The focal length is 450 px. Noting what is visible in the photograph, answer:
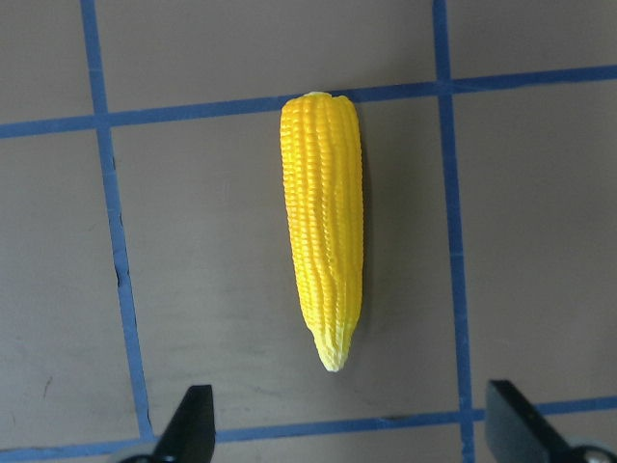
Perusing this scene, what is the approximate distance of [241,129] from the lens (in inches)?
12.23

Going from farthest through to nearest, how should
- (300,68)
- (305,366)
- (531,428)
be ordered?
(305,366)
(300,68)
(531,428)

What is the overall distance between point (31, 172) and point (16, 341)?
12.6cm

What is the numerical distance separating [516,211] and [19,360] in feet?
1.240

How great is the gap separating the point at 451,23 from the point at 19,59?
29.7cm

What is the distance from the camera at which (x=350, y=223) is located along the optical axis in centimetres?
27.7

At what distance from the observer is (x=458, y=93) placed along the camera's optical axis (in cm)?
30.6

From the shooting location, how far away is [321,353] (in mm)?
301

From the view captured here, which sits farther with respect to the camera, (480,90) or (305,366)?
(305,366)

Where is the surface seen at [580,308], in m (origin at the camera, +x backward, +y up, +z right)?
(-0.321, -0.056, 0.194)

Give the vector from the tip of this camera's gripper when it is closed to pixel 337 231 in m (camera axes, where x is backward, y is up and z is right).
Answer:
(-0.114, 0.058, 0.004)

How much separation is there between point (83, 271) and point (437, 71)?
28.7 cm

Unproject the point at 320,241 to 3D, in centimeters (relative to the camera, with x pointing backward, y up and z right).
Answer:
(-27.5, -0.7, 0.5)

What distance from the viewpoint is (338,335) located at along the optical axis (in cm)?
29.1

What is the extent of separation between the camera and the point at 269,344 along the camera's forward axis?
0.327 metres

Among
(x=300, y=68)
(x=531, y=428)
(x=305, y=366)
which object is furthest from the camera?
(x=305, y=366)

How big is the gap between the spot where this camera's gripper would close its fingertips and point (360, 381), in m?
0.179

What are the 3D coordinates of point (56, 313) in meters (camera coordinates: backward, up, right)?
(-0.326, -0.061, -0.188)

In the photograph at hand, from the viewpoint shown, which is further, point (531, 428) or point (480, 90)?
point (480, 90)

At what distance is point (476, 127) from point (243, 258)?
0.614 ft

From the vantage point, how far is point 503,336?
324 mm

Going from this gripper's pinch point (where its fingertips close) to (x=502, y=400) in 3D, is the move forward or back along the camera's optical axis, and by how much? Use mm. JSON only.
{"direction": "back", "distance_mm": 29}

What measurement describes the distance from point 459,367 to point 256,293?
0.519 feet

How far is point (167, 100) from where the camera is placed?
1.011ft

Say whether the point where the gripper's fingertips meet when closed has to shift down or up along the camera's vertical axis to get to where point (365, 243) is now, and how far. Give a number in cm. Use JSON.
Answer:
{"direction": "up", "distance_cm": 4.9}

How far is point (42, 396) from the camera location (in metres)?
0.333

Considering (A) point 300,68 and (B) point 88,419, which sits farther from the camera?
(B) point 88,419
